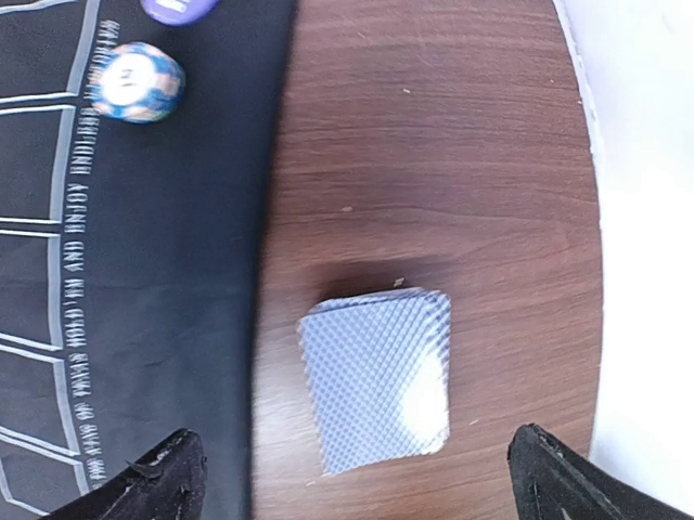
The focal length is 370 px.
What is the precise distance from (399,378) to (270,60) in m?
0.18

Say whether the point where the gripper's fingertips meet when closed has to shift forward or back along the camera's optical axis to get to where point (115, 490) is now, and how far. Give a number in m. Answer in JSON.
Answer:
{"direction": "back", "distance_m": 0.035}

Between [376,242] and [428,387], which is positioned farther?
[376,242]

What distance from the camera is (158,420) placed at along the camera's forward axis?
0.589 ft

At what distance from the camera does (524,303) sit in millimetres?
210

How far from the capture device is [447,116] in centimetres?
19.6

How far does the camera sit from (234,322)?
0.18 metres

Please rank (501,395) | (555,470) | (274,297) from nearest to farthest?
(555,470)
(274,297)
(501,395)

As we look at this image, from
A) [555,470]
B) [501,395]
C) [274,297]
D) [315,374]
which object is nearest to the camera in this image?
[555,470]

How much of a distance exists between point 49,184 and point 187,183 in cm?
9.4

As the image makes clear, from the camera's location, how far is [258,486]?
7.66 inches

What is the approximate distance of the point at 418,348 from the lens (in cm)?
16.9

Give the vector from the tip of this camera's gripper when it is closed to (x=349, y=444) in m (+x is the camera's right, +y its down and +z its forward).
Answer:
(-0.003, 0.039, 0.076)

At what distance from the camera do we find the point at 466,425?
0.21 m

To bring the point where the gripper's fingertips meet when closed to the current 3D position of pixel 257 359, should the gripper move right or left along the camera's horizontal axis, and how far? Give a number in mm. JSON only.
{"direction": "left", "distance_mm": 53}

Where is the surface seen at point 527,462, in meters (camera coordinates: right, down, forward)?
(0.047, 0.055, 0.080)

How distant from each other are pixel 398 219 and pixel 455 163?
0.05 m

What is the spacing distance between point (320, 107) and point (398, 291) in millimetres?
106

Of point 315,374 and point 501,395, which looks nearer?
point 315,374

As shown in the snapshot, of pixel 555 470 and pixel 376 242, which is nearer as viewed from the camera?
pixel 555 470

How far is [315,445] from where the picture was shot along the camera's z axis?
197 millimetres

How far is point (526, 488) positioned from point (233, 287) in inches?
6.12

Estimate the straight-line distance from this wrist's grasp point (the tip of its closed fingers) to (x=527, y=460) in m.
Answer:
0.05

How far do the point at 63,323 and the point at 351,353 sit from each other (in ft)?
0.56

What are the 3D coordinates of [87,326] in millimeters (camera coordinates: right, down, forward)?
(-153, 40, 172)

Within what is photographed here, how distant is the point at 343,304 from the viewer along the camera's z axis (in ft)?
0.56

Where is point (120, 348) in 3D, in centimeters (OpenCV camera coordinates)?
(-13.0, 5.1, 17.5)
